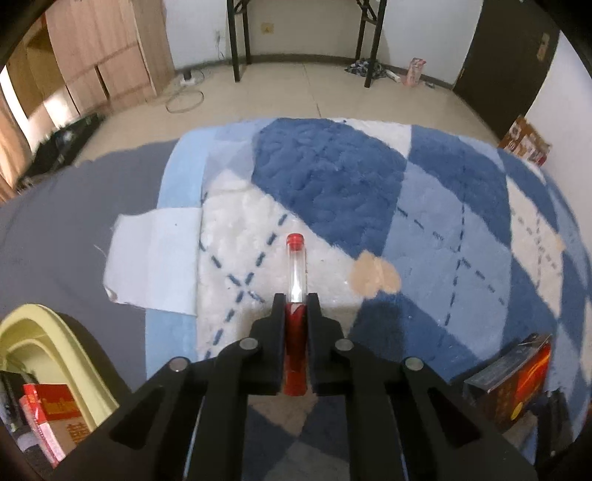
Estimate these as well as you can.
Which sits further from the lens, point (111, 176) or point (443, 275)?
Point (111, 176)

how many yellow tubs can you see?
there's one yellow tub.

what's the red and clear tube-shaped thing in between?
the black gripper fingers

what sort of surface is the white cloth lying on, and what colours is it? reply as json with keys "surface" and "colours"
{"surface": "quilted fabric cover", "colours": ["blue", "white", "grey"]}

How far off is the white cloth at (155, 266) from whoever took this picture?
~0.132 metres

